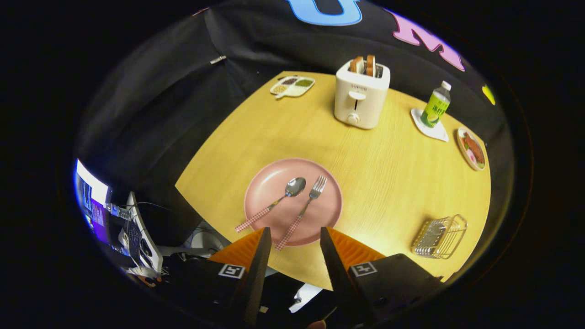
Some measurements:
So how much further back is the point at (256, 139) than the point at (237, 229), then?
The camera's distance to the point at (256, 139) is greater than its distance to the point at (237, 229) by 158 millimetres.
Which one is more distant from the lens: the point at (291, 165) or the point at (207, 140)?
As for the point at (291, 165) and the point at (207, 140), the farther away is the point at (207, 140).
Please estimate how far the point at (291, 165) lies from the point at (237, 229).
As the crow flies, the point at (291, 165) to the point at (237, 229) is 203 millimetres.
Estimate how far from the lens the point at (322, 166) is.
In camera coordinates, the point at (322, 166) has a depth of 348 millimetres.
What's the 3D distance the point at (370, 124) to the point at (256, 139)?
The straight-line distance between the point at (370, 124) and the point at (256, 139) is 332 millimetres.
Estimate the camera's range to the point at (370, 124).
The photo places the point at (370, 124) at a depth of 352 millimetres.
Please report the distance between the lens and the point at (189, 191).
The point at (189, 191) lies at roughly 386 millimetres from the camera.
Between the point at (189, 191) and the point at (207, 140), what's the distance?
The distance from the point at (189, 191) to the point at (207, 140) is 231 millimetres.
